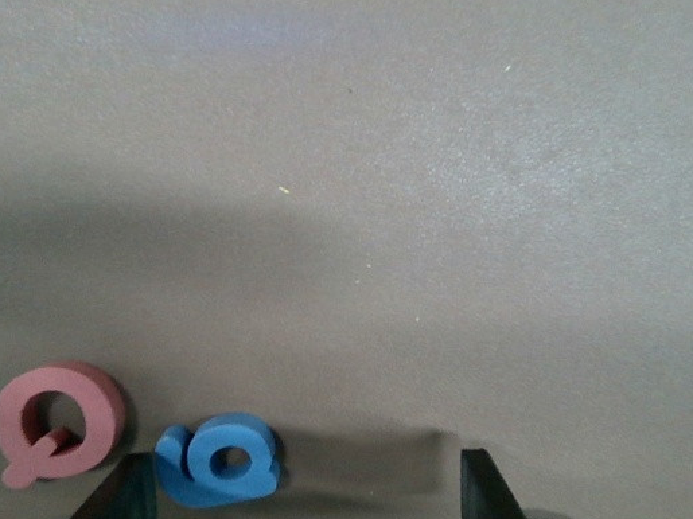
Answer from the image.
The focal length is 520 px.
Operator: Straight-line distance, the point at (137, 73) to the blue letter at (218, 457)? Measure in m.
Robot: 0.109 meters
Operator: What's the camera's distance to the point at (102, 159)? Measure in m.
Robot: 0.141 meters
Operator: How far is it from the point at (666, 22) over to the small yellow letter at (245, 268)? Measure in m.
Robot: I don't see any small yellow letter in this image.
